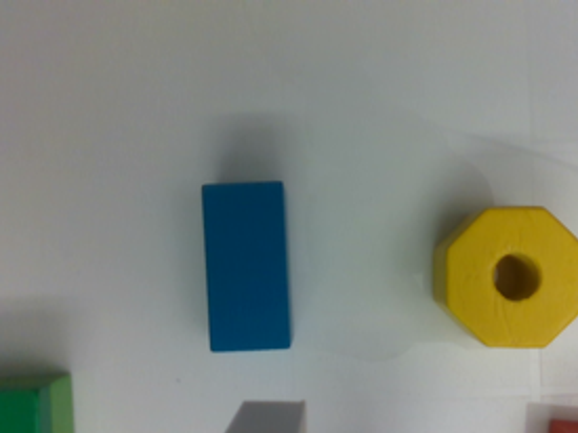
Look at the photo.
Drag the yellow octagonal block at (509, 270) horizontally toward the nearest side edge of the frame. Which of its sides is at the front, right or left?
Right.
If you stood where the camera is, facing the same way, which way, left or right, would you turn your head to look straight at the yellow octagonal block at (509, 270)?
Right.
